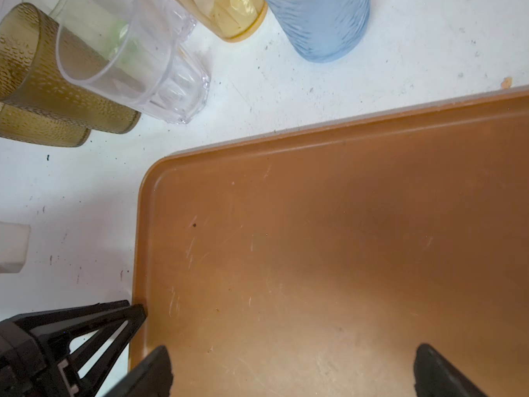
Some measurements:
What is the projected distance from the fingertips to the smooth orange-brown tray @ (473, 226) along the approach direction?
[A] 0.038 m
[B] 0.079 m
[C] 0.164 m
[B]
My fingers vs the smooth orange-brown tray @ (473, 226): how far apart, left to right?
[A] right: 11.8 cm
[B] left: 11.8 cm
[A]
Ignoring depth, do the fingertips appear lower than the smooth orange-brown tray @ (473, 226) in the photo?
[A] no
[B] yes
[B]
